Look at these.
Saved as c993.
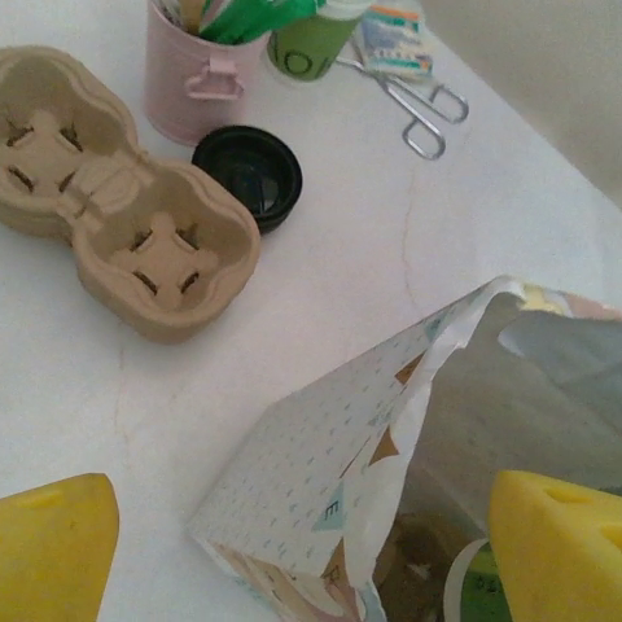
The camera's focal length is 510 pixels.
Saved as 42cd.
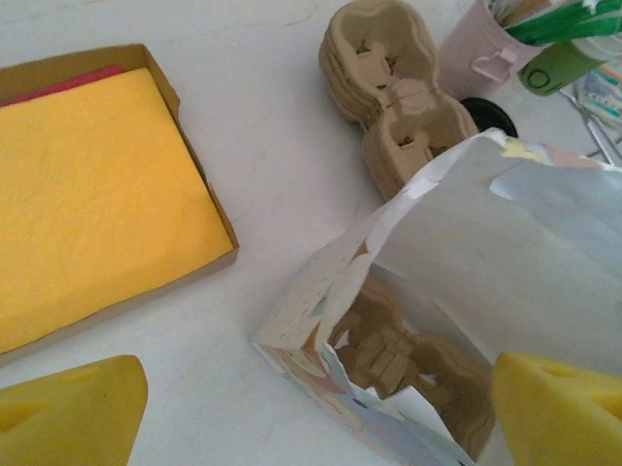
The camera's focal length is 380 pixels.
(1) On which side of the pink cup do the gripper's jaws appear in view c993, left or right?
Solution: right
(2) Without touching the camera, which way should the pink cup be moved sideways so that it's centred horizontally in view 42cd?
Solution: left
